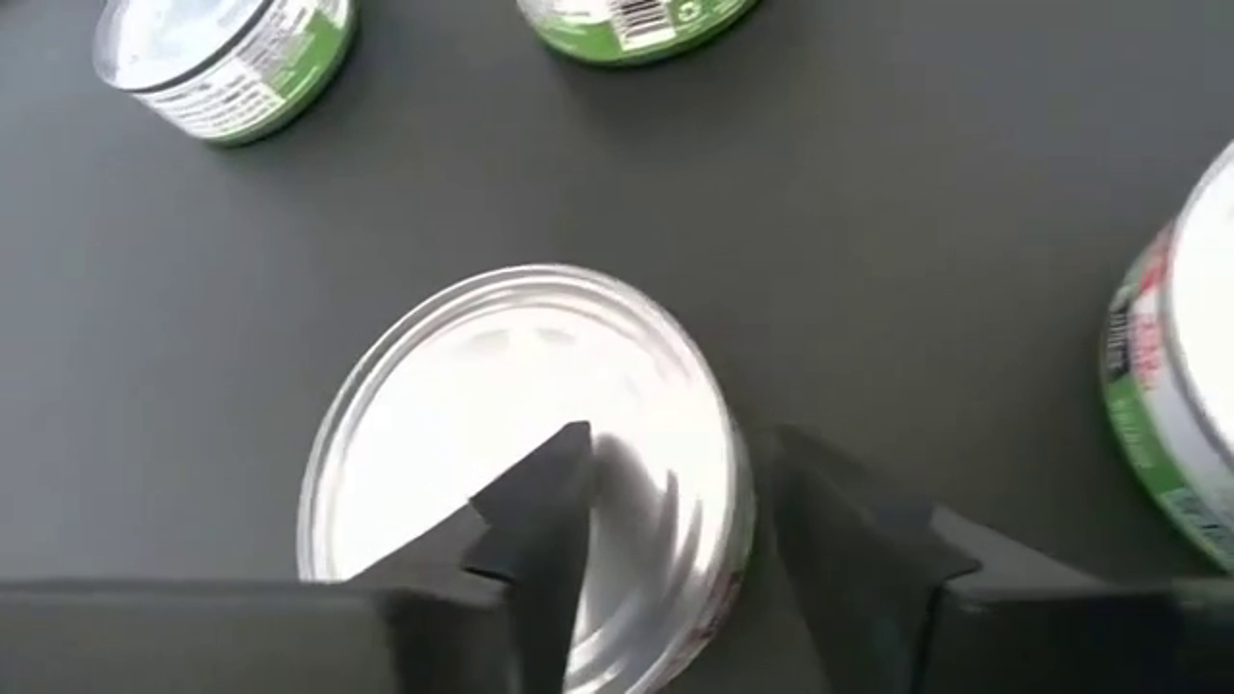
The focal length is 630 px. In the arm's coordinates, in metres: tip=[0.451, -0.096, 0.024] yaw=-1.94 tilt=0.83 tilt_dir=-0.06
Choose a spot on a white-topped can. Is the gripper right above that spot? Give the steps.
White-topped can: at (1167, 355)
Spot straight below the gripper: (704, 488)
Error right in the picture ≈ 0.074 m
Error up in the picture ≈ 0.009 m
Picture right, in the arm's axes = (cos(yaw), sin(yaw)) = (cos(-1.94), sin(-1.94)) = (-0.361, -0.933)
Picture up, in the arm's axes = (-sin(yaw), cos(yaw)) = (0.933, -0.361)
Move = error right × picture right + error up × picture up = 0.074 × (-0.361, -0.933) + 0.009 × (0.933, -0.361) = (-0.018, -0.072) m
New position = tip + move = (0.451, -0.096) + (-0.018, -0.072) = (0.433, -0.168) m
Length of the move = √((-0.018)² + (-0.072)²) = 0.074 m
Lined up (within 0.02 m)? 0.074 ≥ 0.02, so no
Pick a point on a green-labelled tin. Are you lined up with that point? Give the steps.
Green-labelled tin: at (610, 31)
Spot straight below the gripper: (704, 488)
Error right in the picture ≈ -0.016 m
Error up in the picture ≈ 0.118 m
Picture right, in the arm's axes = (cos(yaw), sin(yaw)) = (cos(-1.94), sin(-1.94)) = (-0.361, -0.933)
Picture up, in the arm's axes = (-sin(yaw), cos(yaw)) = (0.933, -0.361)
Move = error right × picture right + error up × picture up = -0.016 × (-0.361, -0.933) + 0.118 × (0.933, -0.361) = (0.116, -0.028) m
New position = tip + move = (0.451, -0.096) + (0.116, -0.028) = (0.567, -0.124) m
Length of the move = √(0.116² + (-0.028)²) = 0.119 m
Lined up (within 0.02 m)? 0.119 ≥ 0.02, so no
